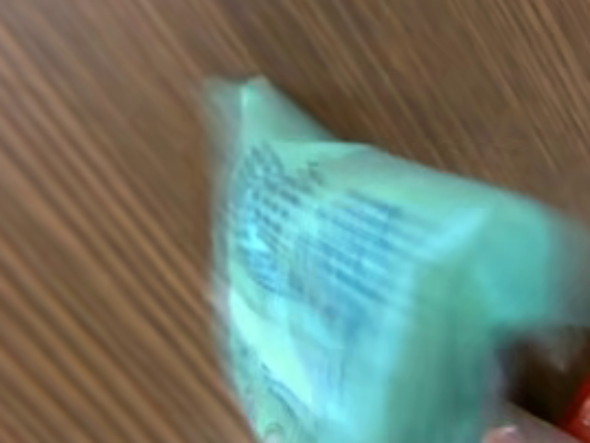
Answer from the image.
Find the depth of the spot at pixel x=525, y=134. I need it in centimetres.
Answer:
The spot at pixel x=525, y=134 sits about 17.0cm away.
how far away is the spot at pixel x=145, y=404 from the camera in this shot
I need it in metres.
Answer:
Estimated at 0.217m.
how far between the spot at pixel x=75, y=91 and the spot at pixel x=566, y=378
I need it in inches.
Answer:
Just about 5.9in.
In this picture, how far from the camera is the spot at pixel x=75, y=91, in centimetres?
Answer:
The camera is 18.8cm from the spot at pixel x=75, y=91.
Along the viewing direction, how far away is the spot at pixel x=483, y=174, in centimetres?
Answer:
It's about 17.5cm away.
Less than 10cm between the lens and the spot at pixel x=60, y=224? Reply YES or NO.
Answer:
NO
